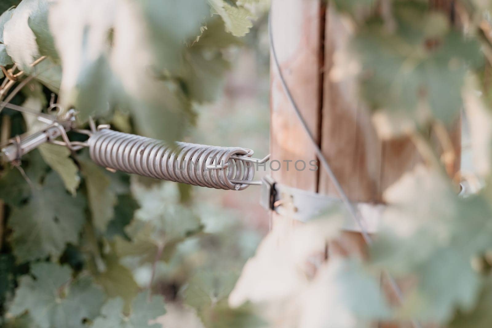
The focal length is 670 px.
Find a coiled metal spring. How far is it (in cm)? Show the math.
Position in the image: (173, 160)
Endpoints: (89, 146), (253, 172)
Apparent size = sqrt((253 - 89)^2 + (172 - 146)^2) = 166 px
True size ≈ 12.4 cm
Depth = focal length * true size / apparent size = 670 * 12.4 / 166 = 50.0 cm
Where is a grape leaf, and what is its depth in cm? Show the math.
Position in the image: (414, 69)
Endpoints: (401, 133), (425, 5)
Apparent size = sqrt((425 - 401)^2 + (133 - 5)^2) = 130 px
True size ≈ 6.8 cm
Depth = focal length * true size / apparent size = 670 * 6.8 / 130 = 35.0 cm
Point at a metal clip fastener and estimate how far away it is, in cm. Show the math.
Position in the image: (268, 193)
Endpoints: (268, 175), (268, 210)
Apparent size = 210 - 175 = 35 px
True size ≈ 2.4 cm
Depth = focal length * true size / apparent size = 670 * 2.4 / 35 = 45.9 cm
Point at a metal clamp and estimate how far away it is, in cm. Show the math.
Position in the image: (313, 205)
Endpoints: (262, 194), (378, 219)
Apparent size = sqrt((378 - 262)^2 + (219 - 194)^2) = 119 px
True size ≈ 7.7 cm
Depth = focal length * true size / apparent size = 670 * 7.7 / 119 = 43.4 cm
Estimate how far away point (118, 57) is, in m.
0.351
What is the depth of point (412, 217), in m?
0.346
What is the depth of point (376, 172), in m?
0.398
